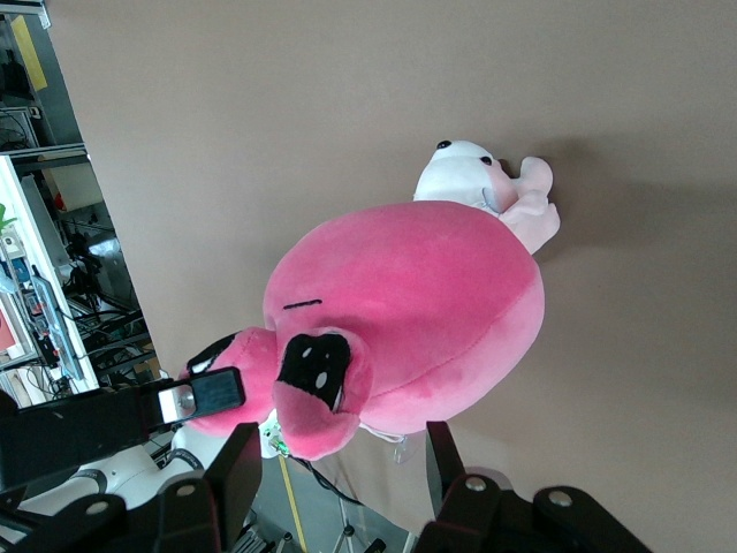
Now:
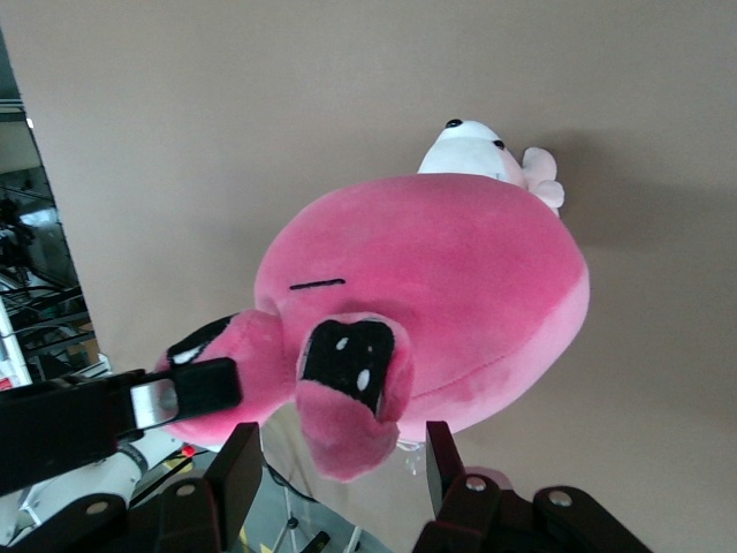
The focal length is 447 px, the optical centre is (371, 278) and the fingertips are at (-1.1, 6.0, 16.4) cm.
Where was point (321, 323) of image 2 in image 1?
[294, 336]
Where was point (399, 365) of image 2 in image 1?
[354, 368]
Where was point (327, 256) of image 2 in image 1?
[309, 281]
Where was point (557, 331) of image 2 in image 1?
[507, 335]
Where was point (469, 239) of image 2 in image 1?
[421, 261]
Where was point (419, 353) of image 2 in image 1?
[378, 358]
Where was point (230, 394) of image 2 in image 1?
[236, 396]
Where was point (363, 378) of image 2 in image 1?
[321, 379]
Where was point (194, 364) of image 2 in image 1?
[207, 373]
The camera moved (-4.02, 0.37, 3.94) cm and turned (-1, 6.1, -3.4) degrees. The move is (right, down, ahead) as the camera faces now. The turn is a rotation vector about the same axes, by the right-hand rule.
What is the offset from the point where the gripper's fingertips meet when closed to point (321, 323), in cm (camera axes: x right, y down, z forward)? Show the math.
Match in image 1: (294, 336)
Lens distortion: small
Corrected for the turn = (294, 336) rotated by (1, -6.1, 3.4) degrees = (241, 323)
Shift in x = 241 - 321 = -80 px
Pixels from centre = 241 - 371 = -130 px
Depth = (focal length * move right - pixels from centre * move ahead) / shift = (447 * (-4.02) - (-130) * 3.94) / (-80) = (-1796.94 - (-512.2)) / (-80) = -1284.74 / (-80) = 16.1 cm
Right of the camera = (x - centre x) * depth / focal length = (321 - 371) * 16.1 / 447 = -1.8 cm
Down from the camera = (y - centre y) * depth / focal length = (323 - 278) * 16.1 / 447 = 1.6 cm
Offset = (right, down, depth) - fingertips = (-1.8, 1.6, 16.1) - (-1.1, 6.0, 16.4) = (-0.7, -4.4, -0.3) cm
Between the fingers? no
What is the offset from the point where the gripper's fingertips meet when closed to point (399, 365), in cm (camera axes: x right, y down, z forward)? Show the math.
Match in image 1: (354, 368)
Lens distortion: small
Corrected for the turn = (354, 368) rotated by (1, -6.1, 3.4) degrees = (301, 358)
Shift in x = 301 - 399 = -98 px
Pixels from centre = 301 - 371 = -70 px
Depth = (focal length * move right - pixels from centre * move ahead) / shift = (447 * (-4.02) - (-70) * 3.94) / (-98) = (-1796.94 - (-275.8)) / (-98) = -1521.14 / (-98) = 15.5 cm
Right of the camera = (x - centre x) * depth / focal length = (399 - 371) * 15.5 / 447 = 1.0 cm
Down from the camera = (y - centre y) * depth / focal length = (365 - 278) * 15.5 / 447 = 3.0 cm
Offset = (right, down, depth) - fingertips = (1.0, 3.0, 15.5) - (-1.1, 6.0, 16.4) = (2.1, -3.0, -0.9) cm
Between the fingers? no
